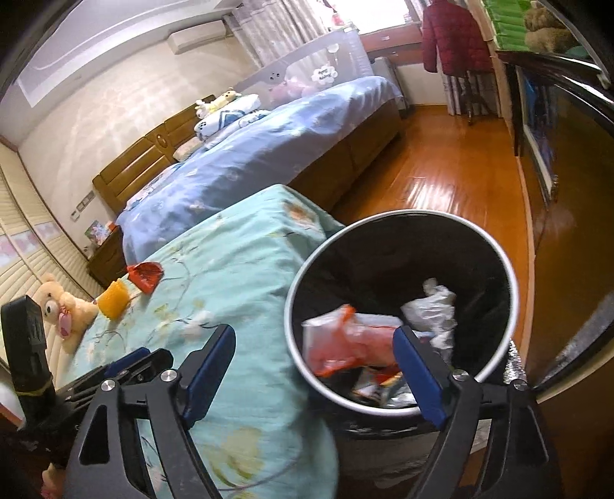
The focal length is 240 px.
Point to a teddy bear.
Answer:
(61,307)

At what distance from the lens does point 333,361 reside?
153 millimetres

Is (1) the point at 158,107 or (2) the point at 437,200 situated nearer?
(2) the point at 437,200

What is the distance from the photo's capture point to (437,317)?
0.216m

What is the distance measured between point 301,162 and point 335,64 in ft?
3.994

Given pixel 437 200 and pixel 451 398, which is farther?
pixel 437 200

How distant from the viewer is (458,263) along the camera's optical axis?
0.684 ft

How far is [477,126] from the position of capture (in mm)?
1171

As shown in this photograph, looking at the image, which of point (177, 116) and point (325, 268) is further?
point (177, 116)

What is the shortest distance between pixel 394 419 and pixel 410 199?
3.207 feet

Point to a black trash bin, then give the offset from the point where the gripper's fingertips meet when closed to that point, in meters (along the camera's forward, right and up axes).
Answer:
(495, 246), offset (0.020, 0.148, 0.051)

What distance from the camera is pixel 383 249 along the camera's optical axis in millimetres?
249

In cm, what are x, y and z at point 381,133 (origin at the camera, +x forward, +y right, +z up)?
(118.2, 40.6, 75.9)

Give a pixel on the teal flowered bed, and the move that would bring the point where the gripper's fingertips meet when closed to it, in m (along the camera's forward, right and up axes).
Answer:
(238, 261), offset (0.126, -0.083, 0.040)

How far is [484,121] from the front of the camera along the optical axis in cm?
118.7

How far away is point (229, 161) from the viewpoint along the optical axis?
0.626m

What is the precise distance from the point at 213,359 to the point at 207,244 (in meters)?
0.272

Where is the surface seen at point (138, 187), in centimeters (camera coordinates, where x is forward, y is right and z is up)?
(175.6, -168.4, 74.5)

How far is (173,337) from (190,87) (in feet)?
9.691

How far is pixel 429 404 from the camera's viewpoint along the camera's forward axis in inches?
2.63
